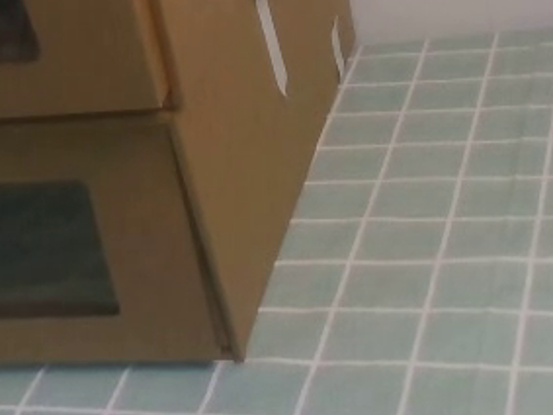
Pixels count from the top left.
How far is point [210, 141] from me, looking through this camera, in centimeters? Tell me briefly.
The distance between the lens and point [210, 141] is 54.5 cm.

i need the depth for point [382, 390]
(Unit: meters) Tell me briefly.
The distance between the lens and point [382, 390] is 0.542 m.

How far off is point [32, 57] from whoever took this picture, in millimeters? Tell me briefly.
The distance between the lens and point [32, 57] is 503 mm.

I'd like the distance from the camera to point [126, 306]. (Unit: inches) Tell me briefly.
Point [126, 306] appears at a camera distance of 22.6 in.

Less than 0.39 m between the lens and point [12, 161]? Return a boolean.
False

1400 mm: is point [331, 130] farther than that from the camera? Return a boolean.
False

